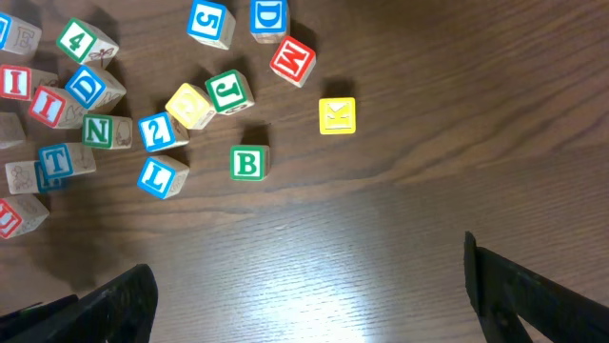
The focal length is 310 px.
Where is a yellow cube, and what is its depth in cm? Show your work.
Pixel: (188, 106)
Edge pixels: (176, 93), (208, 121)
Size in pixels = √((208 - 176)² + (121 - 93)²) = 43 px
True size ≈ 3.7 cm
Distance from the camera = focal length × true size / size in pixels = 310 × 3.7 / 43 = 26.7 cm
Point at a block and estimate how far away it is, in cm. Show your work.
Pixel: (162, 180)
Edge pixels: (144, 167), (182, 186)
Size in pixels = √((182 - 144)² + (186 - 167)²) = 42 px
True size ≈ 3.9 cm
Distance from the camera = focal length × true size / size in pixels = 310 × 3.9 / 42 = 28.8 cm
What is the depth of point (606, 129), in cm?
27.7
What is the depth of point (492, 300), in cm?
8.3
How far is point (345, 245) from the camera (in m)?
0.307
